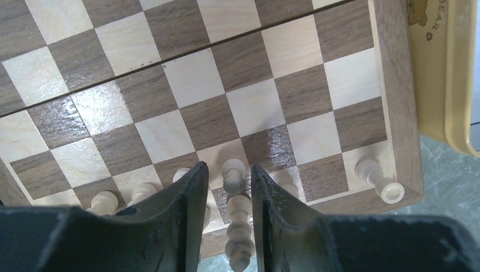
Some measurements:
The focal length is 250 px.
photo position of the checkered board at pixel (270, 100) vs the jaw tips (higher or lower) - higher
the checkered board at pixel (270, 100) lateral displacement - right: 0.025 m
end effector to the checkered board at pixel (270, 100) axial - 0.033 m
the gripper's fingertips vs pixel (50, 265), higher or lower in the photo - higher
